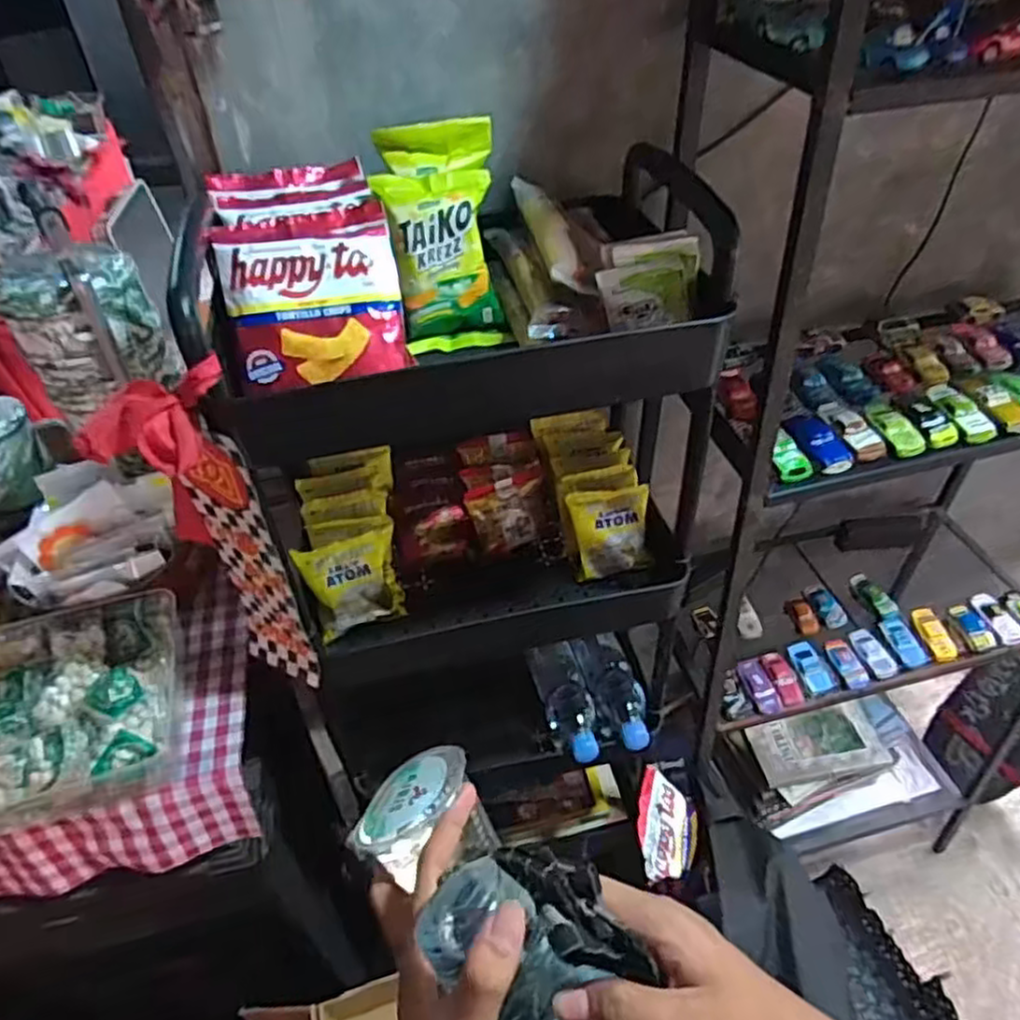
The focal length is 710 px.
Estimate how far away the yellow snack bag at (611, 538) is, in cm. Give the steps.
Edges: (604, 490), (604, 578)
Physical span: about 9.9 cm
Apparent span = 578 - 490 = 88 px
Distance from the camera = focal length * physical span / apparent span = 710 * 9.9 / 88 = 79.9 cm
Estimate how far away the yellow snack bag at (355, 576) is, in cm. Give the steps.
Edges: (290, 560), (393, 531)
Physical span: about 11.6 cm
Apparent span = sqrt((393 - 290)^2 + (560 - 531)^2) = 107 px
Distance from the camera = focal length * physical span / apparent span = 710 * 11.6 / 107 = 77.0 cm
